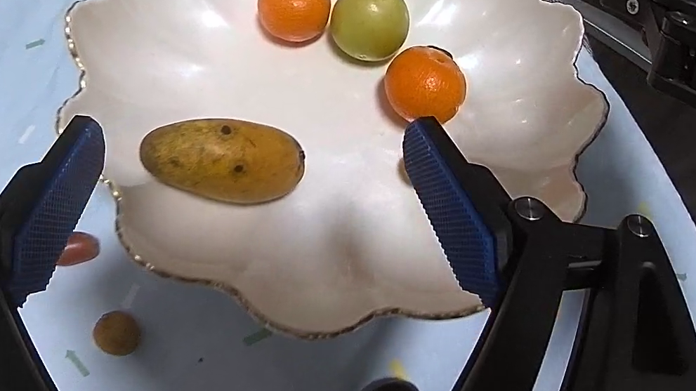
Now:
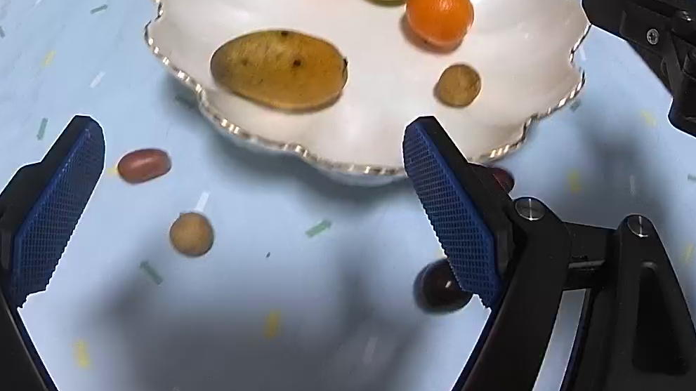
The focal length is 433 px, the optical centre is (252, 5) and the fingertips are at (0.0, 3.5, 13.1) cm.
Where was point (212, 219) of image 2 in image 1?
[140, 317]
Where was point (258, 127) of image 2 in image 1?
[185, 244]
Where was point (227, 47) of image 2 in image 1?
[156, 137]
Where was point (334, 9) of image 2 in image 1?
[300, 69]
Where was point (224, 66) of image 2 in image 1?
[152, 161]
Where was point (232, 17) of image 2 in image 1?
[177, 72]
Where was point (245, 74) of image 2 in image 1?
[176, 175]
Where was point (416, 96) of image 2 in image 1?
[386, 186]
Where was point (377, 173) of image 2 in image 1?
[316, 337]
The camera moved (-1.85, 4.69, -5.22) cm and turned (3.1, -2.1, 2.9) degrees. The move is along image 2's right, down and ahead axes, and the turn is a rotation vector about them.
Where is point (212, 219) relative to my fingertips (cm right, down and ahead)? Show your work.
Same point in image 1: (140, 317)
Lens distortion: too large to triangulate
Depth ≈ 21.0 cm
Right of the camera ≈ -2.1 cm
Down from the camera ≈ 11.4 cm
From the fingertips = (right, down, depth) − fingertips = (-2.1, 11.4, 21.0) − (0.0, 3.5, 13.1) = (-2.1, 7.9, 7.9) cm
If I closed now, would that point be between the fingertips? no
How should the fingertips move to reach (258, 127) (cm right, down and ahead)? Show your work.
Same point in image 1: (185, 244)
Lens distortion: too large to triangulate
Depth ≈ 22.5 cm
Right of the camera ≈ 0.3 cm
Down from the camera ≈ 6.5 cm
From the fingertips = (right, down, depth) − fingertips = (0.3, 6.5, 22.5) − (0.0, 3.5, 13.1) = (0.3, 3.0, 9.4) cm
If I closed now, would that point be between the fingertips? no
